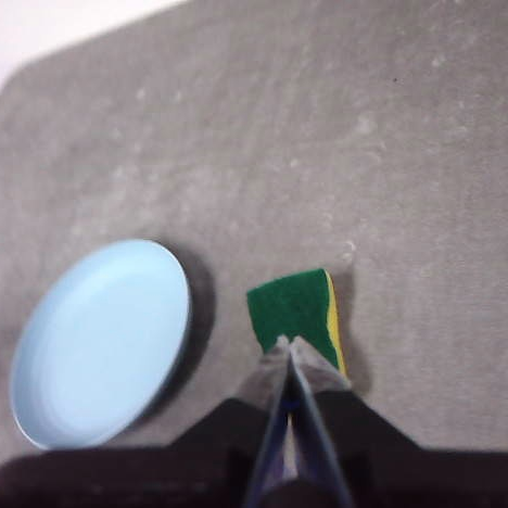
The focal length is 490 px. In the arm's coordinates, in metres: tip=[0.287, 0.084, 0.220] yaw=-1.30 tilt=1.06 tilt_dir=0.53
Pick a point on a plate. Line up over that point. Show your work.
Plate: at (100, 340)
Going straight down, the gripper lands at: (432, 498)
Gap right in the image ≈ -0.290 m
Gap up in the image ≈ 0.156 m
Image right, in the arm's axes = (cos(yaw), sin(yaw)) = (cos(-1.30), sin(-1.30)) = (0.267, -0.964)
Image up, in the arm's axes = (-sin(yaw), cos(yaw)) = (0.964, 0.267)
Move = gap right × image right + gap up × image up = -0.290 × (0.267, -0.964) + 0.156 × (0.964, 0.267) = (0.073, 0.321) m
Target = tip + move = (0.287, 0.084) + (0.073, 0.321) = (0.360, 0.405) m
Length of the move = √(0.073² + 0.321²) = 0.329 m
Lined up to begin with (within 0.02 m)? 0.329 ≥ 0.02, so no
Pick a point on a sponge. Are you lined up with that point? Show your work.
Sponge: at (296, 307)
Going straight down, the gripper lands at: (432, 498)
Gap right in the image ≈ -0.072 m
Gap up in the image ≈ 0.126 m
Image right, in the arm's axes = (cos(yaw), sin(yaw)) = (cos(-1.30), sin(-1.30)) = (0.267, -0.964)
Image up, in the arm's axes = (-sin(yaw), cos(yaw)) = (0.964, 0.267)
Move = gap right × image right + gap up × image up = -0.072 × (0.267, -0.964) + 0.126 × (0.964, 0.267) = (0.102, 0.103) m
Target = tip + move = (0.287, 0.084) + (0.102, 0.103) = (0.389, 0.187) m
Length of the move = √(0.102² + 0.103²) = 0.145 m
Lined up (within 0.02 m)? 0.145 ≥ 0.02, so no
